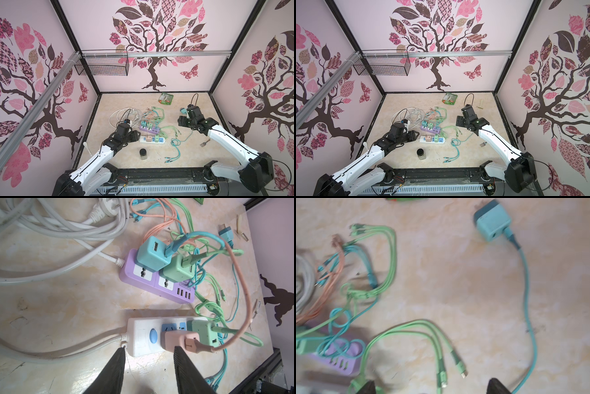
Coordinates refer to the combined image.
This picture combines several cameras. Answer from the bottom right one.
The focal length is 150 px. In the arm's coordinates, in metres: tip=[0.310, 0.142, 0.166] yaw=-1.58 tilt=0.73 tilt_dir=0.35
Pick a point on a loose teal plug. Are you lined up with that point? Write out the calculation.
Loose teal plug: pixel (493, 223)
Going straight down, the gripper lands at: (458, 356)
Offset right in the picture ~ 0.063 m
Offset up in the picture ~ 0.187 m
Picture right, in the arm's axes = (cos(yaw), sin(yaw)) = (cos(-1.58), sin(-1.58)) = (-0.009, -1.000)
Picture up, in the arm's axes = (-sin(yaw), cos(yaw)) = (1.000, -0.009)
Move = offset right * picture right + offset up * picture up = 0.063 * (-0.009, -1.000) + 0.187 * (1.000, -0.009) = (0.186, -0.065) m
Goal = tip + move = (0.310, 0.142) + (0.186, -0.065) = (0.496, 0.077) m
Distance to move = sqrt(0.186**2 + (-0.065)**2) = 0.197 m
Lined up (within 0.02 m)? 0.197 >= 0.02, so no
